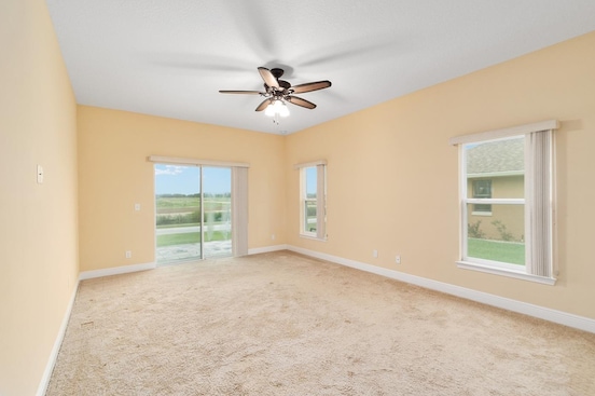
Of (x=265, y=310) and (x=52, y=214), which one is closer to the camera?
(x=52, y=214)

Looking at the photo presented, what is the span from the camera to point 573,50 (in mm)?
2531

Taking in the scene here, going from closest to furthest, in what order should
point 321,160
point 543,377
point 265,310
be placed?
point 543,377 < point 265,310 < point 321,160

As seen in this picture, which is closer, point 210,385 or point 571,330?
point 210,385

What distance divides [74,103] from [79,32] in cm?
216

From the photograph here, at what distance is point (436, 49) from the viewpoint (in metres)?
2.77

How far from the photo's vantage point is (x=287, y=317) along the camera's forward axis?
118 inches

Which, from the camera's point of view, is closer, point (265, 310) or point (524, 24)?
point (524, 24)

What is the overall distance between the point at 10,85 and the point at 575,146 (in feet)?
13.6

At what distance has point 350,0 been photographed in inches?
82.8

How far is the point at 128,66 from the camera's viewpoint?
319cm

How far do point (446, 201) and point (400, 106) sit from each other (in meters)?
1.56

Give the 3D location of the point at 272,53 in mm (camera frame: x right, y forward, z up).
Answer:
(-249, 2850, 1467)

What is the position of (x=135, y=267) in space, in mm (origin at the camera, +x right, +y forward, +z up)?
(-2748, 4935, -1171)

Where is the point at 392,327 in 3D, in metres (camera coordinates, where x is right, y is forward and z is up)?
(0.93, 2.70, -1.25)

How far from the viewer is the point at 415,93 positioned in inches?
153

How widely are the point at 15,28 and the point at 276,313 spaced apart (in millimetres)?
2926

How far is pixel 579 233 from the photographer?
2.53m

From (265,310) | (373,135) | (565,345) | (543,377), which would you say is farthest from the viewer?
(373,135)

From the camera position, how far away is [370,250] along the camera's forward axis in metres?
4.63

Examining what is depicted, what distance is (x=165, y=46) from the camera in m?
2.77

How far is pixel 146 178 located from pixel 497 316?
17.8 ft

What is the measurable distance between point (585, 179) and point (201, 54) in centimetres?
389
